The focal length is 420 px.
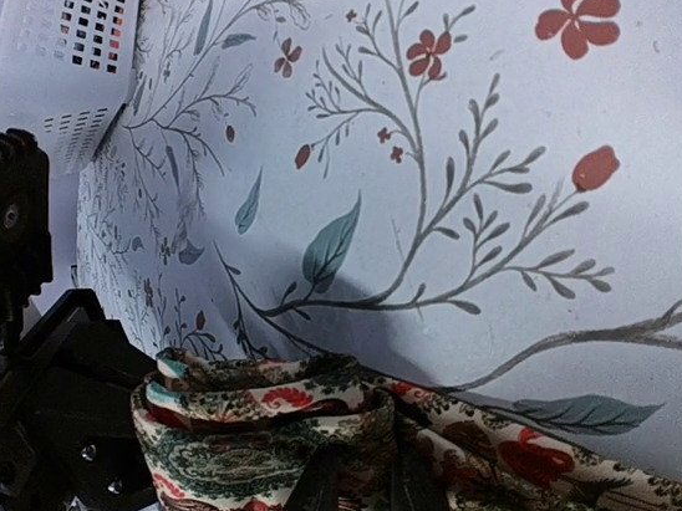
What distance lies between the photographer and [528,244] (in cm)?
7.5

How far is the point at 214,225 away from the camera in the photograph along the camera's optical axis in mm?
170

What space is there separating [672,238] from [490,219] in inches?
1.41

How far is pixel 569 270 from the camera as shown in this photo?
0.07m

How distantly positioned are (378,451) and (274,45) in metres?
0.13

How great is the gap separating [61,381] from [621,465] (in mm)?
154

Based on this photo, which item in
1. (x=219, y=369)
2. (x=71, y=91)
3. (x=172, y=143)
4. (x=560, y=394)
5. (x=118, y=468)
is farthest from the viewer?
(x=71, y=91)

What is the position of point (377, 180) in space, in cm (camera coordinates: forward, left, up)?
(10.2, -0.9, 1.8)

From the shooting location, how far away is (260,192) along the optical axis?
0.14 metres

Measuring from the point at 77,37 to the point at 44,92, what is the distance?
1.76 inches

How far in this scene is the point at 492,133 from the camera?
7.9 cm

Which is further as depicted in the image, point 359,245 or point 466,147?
point 359,245

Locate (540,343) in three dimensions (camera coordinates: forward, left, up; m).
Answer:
(0.073, -0.038, -0.017)

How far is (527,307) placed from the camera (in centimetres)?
7.5

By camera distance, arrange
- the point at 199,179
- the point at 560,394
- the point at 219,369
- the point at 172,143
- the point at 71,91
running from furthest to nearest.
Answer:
the point at 71,91 > the point at 172,143 > the point at 199,179 > the point at 219,369 > the point at 560,394

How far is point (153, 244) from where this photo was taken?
23.3cm

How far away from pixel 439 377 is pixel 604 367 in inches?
1.48

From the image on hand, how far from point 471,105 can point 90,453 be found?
0.507ft

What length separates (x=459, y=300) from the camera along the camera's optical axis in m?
0.09

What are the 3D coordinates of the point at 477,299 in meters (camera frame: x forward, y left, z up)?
(0.084, -0.028, -0.009)

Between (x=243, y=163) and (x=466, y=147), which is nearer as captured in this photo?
(x=466, y=147)

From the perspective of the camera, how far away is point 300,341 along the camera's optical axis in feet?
0.42

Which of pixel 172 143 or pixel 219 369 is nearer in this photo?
pixel 219 369
